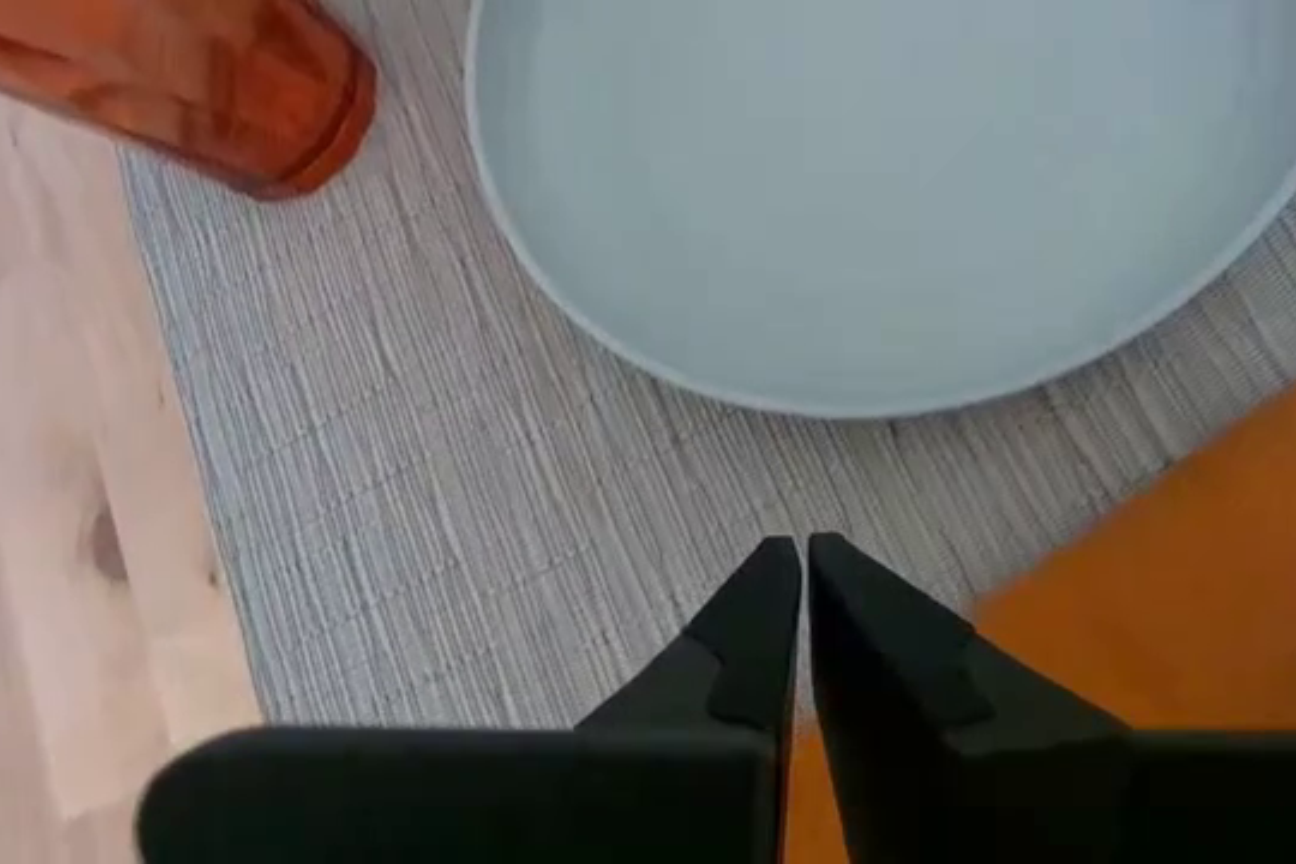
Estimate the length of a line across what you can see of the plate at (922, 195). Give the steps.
Physical size: about 16.8 cm
Edge pixels: (490, 210), (1280, 210)
Size in pixels = 1280 - 490 = 790 px
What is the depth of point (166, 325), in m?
0.25
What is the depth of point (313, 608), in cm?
21.8
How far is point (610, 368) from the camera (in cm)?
20.6
